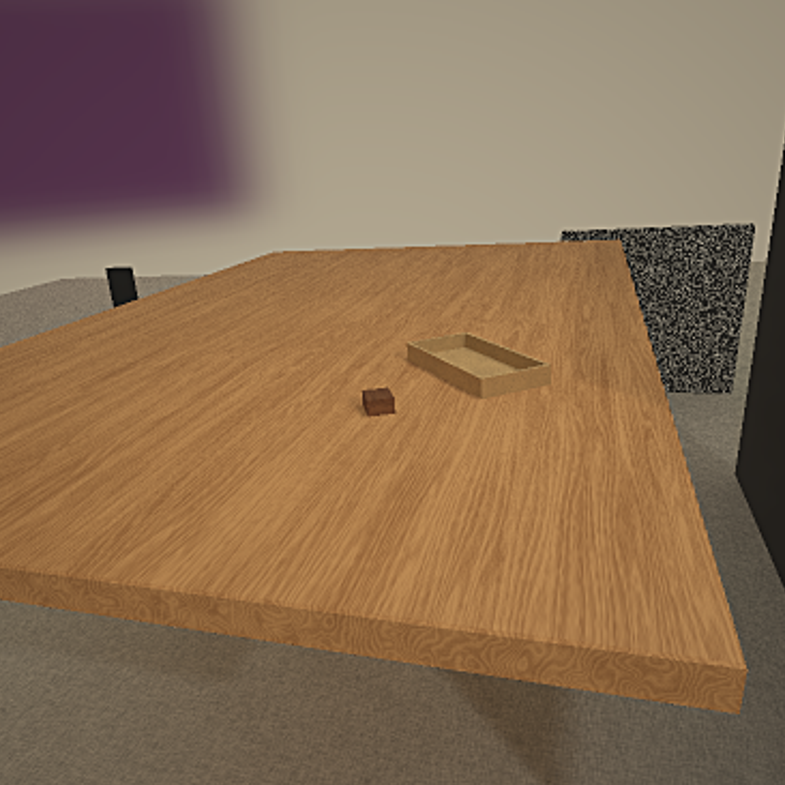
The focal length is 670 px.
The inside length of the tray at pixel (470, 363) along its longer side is 0.16 m.
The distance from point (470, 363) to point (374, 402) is 0.17 m.
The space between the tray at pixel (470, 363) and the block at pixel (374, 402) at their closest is 0.08 m.
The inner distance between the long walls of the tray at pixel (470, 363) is 0.07 m.
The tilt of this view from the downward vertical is 71°.
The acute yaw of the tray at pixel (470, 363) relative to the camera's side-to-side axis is 66°.
